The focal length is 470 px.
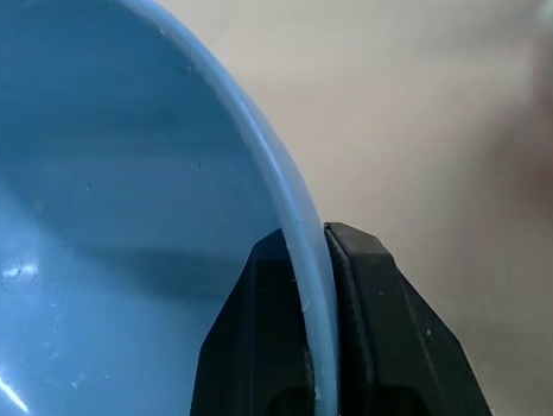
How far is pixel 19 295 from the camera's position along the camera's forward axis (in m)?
0.145

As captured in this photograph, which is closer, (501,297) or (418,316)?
(418,316)

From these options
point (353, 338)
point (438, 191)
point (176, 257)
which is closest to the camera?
point (353, 338)

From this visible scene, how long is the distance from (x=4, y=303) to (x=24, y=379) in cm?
2.4

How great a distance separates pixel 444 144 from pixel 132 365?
0.483ft

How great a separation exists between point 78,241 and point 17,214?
0.021 m

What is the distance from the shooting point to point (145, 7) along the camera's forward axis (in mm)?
68

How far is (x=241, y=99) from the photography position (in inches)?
2.61

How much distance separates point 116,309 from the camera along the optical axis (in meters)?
0.141

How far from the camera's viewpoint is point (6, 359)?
0.468ft

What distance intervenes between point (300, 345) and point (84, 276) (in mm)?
104

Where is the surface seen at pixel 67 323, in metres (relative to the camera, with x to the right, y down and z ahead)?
(-0.064, 0.036, 0.144)

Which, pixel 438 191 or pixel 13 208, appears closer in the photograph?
pixel 13 208

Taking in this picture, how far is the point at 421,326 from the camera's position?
6.4cm

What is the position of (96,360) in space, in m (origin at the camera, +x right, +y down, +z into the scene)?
(-0.054, 0.046, 0.140)

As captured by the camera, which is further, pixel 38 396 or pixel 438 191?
pixel 438 191

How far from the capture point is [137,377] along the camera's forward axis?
136mm

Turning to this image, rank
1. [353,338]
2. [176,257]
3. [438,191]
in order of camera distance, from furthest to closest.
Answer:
1. [438,191]
2. [176,257]
3. [353,338]

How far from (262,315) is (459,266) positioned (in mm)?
126

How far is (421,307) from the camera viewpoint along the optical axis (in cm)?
6.7

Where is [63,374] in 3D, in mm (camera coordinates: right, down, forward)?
(-64, 50, 141)

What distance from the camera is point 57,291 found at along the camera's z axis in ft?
0.477
